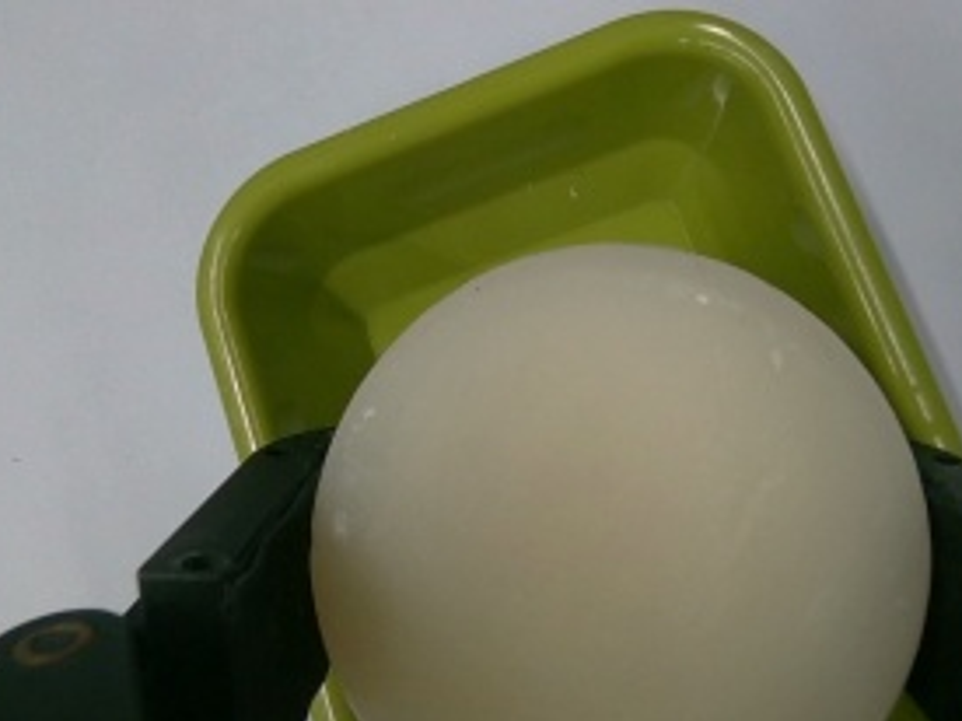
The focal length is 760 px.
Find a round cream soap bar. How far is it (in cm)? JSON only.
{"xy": [624, 568], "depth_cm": 7.2}
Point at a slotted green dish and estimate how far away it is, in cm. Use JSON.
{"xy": [641, 138], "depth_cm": 12.0}
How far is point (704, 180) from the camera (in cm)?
12.4
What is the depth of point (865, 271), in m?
0.098
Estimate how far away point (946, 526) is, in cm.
7.7
